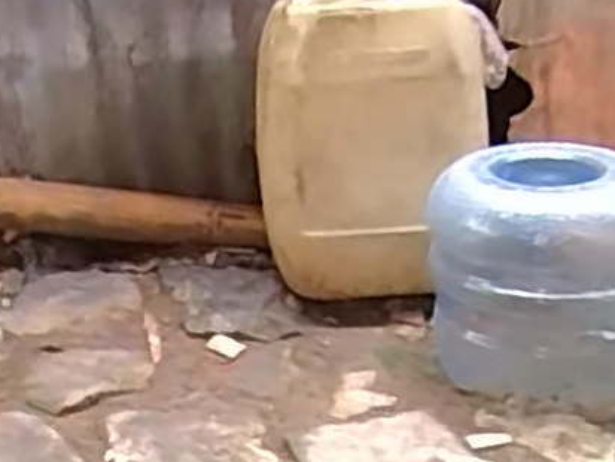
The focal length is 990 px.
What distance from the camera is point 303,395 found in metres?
1.188

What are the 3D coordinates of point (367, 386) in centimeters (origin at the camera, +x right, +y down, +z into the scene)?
(6.7, 18.0, 119.4)

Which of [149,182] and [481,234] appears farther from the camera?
[149,182]

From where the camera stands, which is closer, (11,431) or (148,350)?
(11,431)

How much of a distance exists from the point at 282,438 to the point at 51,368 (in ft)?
1.072

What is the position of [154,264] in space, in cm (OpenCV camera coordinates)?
(-22.3, 4.9, 143.7)

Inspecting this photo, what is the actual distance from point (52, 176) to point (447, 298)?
65.0cm

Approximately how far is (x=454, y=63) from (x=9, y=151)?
26.75 inches

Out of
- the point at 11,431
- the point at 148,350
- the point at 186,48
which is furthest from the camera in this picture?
the point at 186,48

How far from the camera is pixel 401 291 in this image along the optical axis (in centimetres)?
131.3

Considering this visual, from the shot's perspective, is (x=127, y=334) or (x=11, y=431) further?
(x=127, y=334)

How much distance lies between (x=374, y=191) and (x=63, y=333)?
447 mm

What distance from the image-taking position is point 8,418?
1149 millimetres

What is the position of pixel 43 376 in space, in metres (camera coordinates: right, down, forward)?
(-0.328, 0.182, 1.223)

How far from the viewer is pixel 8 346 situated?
4.214 feet

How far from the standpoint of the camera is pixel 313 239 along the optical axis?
128.8 cm

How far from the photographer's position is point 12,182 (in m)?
1.420

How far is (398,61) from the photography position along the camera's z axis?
3.987ft

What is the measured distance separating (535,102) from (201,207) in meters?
0.497

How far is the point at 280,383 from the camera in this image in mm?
1211

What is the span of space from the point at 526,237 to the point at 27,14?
76.6cm

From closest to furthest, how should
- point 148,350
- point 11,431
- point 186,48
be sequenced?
point 11,431, point 148,350, point 186,48

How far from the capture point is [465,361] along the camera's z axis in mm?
1175
